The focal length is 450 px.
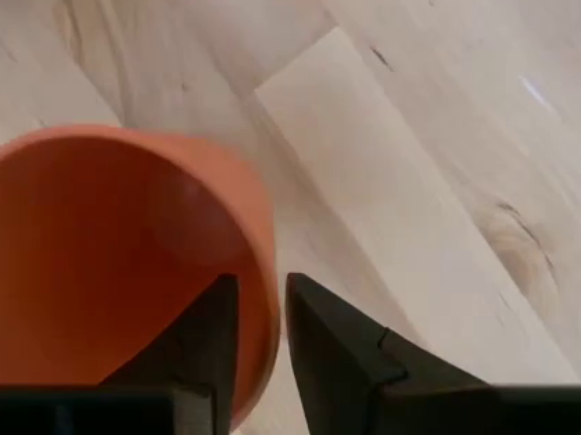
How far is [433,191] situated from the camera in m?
0.186

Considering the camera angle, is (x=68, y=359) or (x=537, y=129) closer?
(x=68, y=359)

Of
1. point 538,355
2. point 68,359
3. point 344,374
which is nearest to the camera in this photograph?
point 344,374

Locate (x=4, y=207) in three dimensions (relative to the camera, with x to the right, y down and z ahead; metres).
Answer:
(-0.067, -0.002, 0.098)

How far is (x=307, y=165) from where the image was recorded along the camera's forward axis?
0.185 meters

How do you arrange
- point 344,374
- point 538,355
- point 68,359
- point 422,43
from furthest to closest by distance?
point 538,355 > point 422,43 > point 68,359 > point 344,374

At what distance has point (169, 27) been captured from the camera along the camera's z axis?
0.570ft

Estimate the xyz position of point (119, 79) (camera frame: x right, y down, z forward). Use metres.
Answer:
(-0.071, -0.058, 0.179)

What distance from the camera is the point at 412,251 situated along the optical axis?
0.630ft

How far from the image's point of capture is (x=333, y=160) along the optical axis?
0.604 ft

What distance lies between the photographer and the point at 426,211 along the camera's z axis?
18.8cm

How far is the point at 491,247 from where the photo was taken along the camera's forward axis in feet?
0.625

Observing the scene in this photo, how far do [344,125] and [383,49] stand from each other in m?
0.031

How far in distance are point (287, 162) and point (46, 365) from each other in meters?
0.116

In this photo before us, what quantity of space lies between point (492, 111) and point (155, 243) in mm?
141

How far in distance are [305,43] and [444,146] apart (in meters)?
0.066

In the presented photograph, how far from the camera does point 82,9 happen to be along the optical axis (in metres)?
0.173

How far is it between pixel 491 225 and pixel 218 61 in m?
0.125

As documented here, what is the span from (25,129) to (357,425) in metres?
0.187

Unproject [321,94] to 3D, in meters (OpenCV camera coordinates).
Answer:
(0.011, -0.048, 0.178)

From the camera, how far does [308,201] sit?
0.618 feet

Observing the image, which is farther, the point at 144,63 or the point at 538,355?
the point at 538,355
